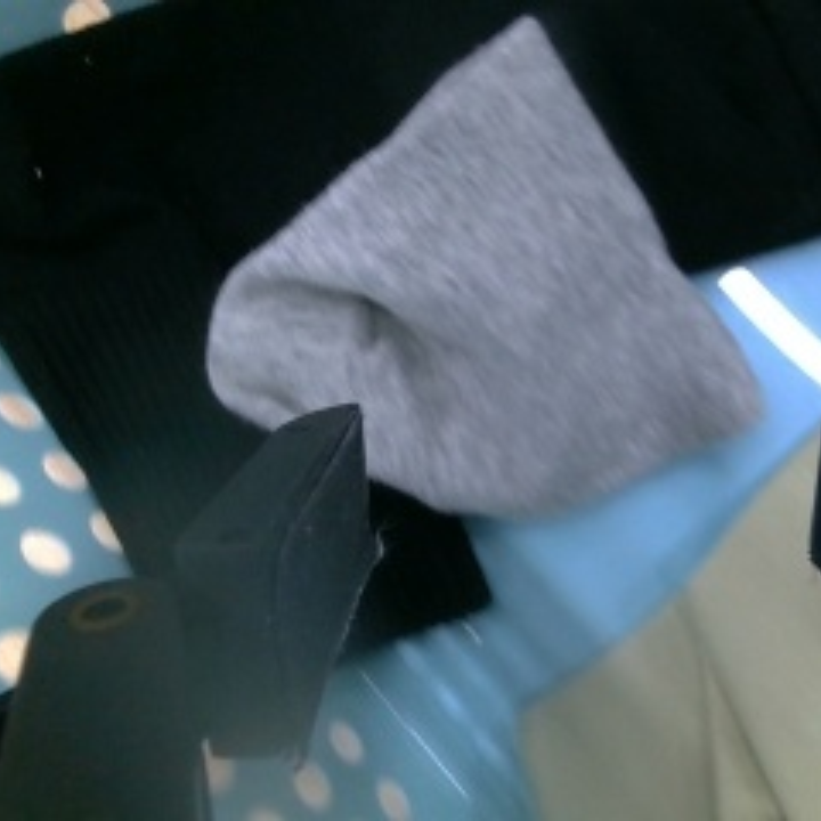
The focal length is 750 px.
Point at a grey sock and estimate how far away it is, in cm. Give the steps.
Location: (470, 299)
Endpoints: (353, 169), (562, 506)
Apparent span = sqrt((562 - 353)^2 + (506 - 169)^2) = 397 px
Real span: about 7.2 cm
Distance = focal length * real span / apparent span = 750 * 7.2 / 397 = 13.6 cm
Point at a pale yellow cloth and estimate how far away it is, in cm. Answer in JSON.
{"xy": [740, 716], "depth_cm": 15.1}
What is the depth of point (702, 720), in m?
0.16
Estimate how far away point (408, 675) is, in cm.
16.9
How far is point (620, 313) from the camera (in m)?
0.14
